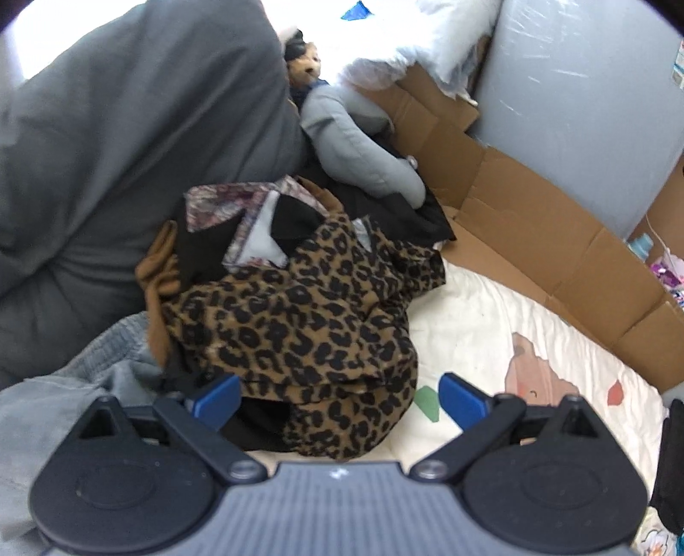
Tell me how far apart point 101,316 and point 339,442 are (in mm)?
359

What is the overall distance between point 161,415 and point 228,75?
0.448m

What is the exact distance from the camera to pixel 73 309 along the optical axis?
12.50 inches

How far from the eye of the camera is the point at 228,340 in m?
0.298

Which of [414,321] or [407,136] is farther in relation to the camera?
[407,136]

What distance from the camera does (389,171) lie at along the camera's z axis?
1.692ft

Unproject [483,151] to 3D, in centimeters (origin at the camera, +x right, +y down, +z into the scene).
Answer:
(32.3, -32.9, 63.3)

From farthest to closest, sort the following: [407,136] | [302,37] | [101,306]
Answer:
[407,136], [302,37], [101,306]

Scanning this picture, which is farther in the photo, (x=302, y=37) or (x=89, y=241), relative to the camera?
(x=302, y=37)

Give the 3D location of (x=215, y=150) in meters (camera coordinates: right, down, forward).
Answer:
(-0.186, -0.210, 0.406)

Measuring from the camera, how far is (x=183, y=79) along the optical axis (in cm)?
30.4

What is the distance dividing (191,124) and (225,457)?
42.8 cm

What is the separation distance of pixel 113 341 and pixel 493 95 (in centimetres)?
82.3

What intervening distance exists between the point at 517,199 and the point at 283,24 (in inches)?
25.15

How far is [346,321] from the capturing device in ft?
1.071

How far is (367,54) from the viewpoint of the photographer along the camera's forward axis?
50.3cm

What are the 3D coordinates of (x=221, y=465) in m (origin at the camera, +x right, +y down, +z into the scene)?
(-0.028, 0.040, 0.063)

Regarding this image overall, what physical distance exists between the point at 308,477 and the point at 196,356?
298mm

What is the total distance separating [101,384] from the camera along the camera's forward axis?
0.888 feet

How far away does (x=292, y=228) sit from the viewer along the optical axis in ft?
1.418

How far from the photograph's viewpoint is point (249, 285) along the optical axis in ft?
1.096

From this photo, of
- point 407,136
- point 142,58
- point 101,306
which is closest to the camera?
point 142,58
